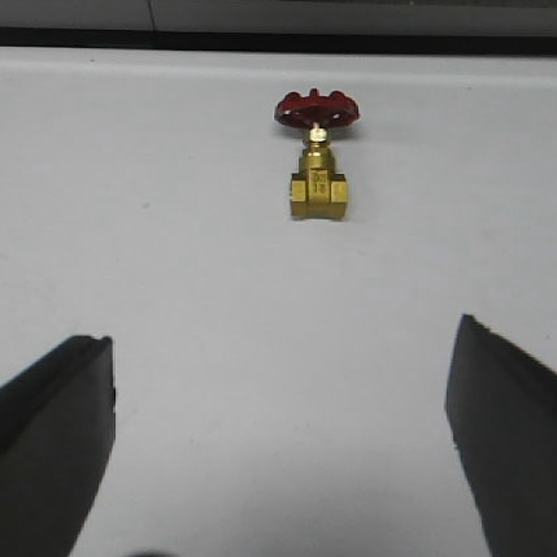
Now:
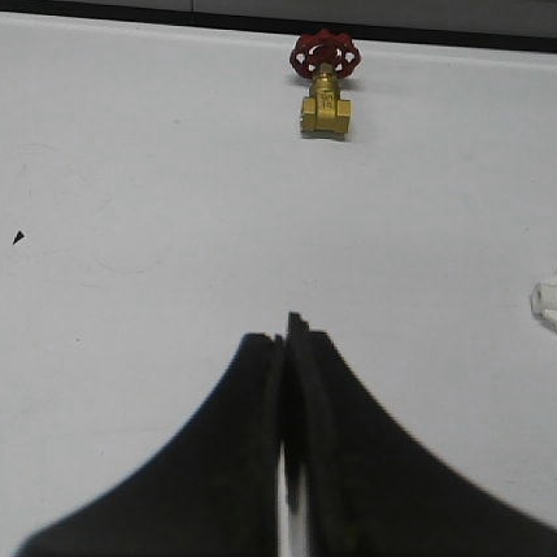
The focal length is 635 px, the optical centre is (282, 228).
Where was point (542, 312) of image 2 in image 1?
hidden
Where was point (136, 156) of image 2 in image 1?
[103, 262]
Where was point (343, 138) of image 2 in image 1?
[340, 219]
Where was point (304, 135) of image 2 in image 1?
[295, 218]
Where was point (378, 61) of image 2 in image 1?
[383, 90]
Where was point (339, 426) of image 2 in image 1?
on the gripper
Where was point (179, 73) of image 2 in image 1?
[146, 129]
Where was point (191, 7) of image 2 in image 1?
[153, 27]
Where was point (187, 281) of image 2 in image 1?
[167, 435]
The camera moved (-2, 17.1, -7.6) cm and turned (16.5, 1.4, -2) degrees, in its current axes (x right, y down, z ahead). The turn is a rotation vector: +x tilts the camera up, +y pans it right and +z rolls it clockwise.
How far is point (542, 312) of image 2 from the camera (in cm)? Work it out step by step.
Match in image 1: hidden, so can't triangulate
Estimated depth ≈ 36.9 cm
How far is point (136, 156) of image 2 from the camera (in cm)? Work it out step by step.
Match in image 1: (103, 262)
Lens distortion: small
Without the rotation = (103, 262) rotated by (-16.5, -1.4, 2) degrees = (71, 447)
Shift in y = 447 - 156 = 291 px
Pixels from centre = 447 - 228 = 219 px
Depth = (focal length × move down - pixels from centre × move ahead) / shift = (635 × 17.1 - 219 × (-7.6)) / 291 = (10858.5 - (-1664.4)) / 291 = 12522.9 / 291 = 43.0 cm
